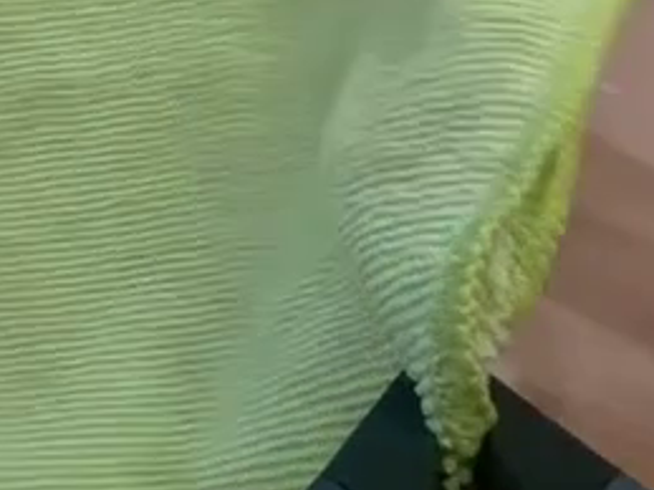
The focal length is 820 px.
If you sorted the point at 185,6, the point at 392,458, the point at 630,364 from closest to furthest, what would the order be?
the point at 392,458 < the point at 630,364 < the point at 185,6

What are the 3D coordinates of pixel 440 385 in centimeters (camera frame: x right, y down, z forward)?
(1.3, 1.6, 9.4)

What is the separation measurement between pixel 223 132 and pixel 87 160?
0.032m

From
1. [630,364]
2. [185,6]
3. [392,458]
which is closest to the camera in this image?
[392,458]

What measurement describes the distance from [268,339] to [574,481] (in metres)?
0.112

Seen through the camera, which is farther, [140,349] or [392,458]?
[140,349]

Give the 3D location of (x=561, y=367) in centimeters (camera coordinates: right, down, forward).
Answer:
(5.0, 2.6, 17.2)

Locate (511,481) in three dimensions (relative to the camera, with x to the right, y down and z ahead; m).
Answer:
(0.017, 0.021, 0.073)

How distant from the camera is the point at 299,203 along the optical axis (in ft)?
0.599

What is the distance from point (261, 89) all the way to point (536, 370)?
3.44 inches

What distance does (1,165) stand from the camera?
192 mm

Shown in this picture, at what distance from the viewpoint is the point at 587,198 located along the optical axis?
17.7cm

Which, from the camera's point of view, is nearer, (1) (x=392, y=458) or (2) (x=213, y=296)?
(1) (x=392, y=458)

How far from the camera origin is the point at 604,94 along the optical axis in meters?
0.179

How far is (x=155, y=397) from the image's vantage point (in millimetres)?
181

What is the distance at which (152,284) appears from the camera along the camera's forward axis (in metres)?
0.186

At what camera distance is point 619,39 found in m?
0.181

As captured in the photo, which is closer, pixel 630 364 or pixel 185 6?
pixel 630 364

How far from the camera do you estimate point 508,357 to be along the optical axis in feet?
0.571

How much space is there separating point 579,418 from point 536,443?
0.098 meters

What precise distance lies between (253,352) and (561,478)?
0.369 ft

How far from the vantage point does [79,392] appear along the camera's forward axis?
0.183 metres

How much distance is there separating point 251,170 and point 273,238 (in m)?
0.017
